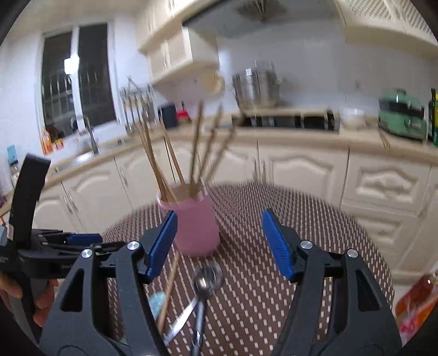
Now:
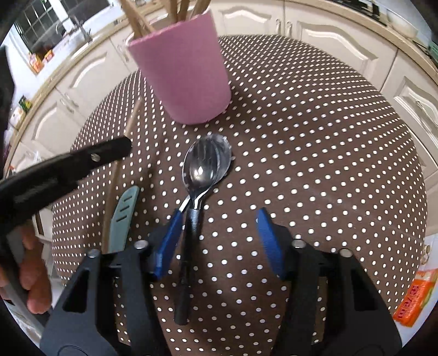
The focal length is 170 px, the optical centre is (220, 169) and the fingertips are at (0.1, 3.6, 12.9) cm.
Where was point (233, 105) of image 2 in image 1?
[222, 246]
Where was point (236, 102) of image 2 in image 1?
[225, 244]
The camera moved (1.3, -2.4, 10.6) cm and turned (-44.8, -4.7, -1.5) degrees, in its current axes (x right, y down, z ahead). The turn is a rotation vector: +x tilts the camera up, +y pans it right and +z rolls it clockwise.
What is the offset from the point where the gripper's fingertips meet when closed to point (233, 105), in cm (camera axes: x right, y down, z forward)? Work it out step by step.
In image 1: (222, 246)
Lens distortion: small
With the camera's turn undone = (222, 246) rotated by (44.8, 4.7, 1.5) degrees = (236, 106)
Disparity in x = 236 − 233 = 3 px, too small to triangulate
Depth ≈ 17.1 cm
Right of the camera ≈ 1.4 cm
Down from the camera ≈ -6.8 cm
From the fingertips = (right, down, depth) − fingertips = (1.4, -6.8, 17.1) − (0.1, 3.6, 12.9) = (1.3, -10.4, 4.2) cm
Between the fingers? no
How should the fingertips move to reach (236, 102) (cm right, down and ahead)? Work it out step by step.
In image 1: (225, 244)
Lens distortion: small
With the camera's turn undone = (225, 244) rotated by (44.8, 4.7, 1.5) degrees = (239, 104)
Disparity in x = 239 − 236 = 3 px, too small to triangulate
Depth ≈ 17.2 cm
Right of the camera ≈ 1.8 cm
Down from the camera ≈ -7.2 cm
From the fingertips = (right, down, depth) − fingertips = (1.8, -7.2, 17.2) − (0.1, 3.6, 12.9) = (1.7, -10.8, 4.3) cm
Between the fingers? no
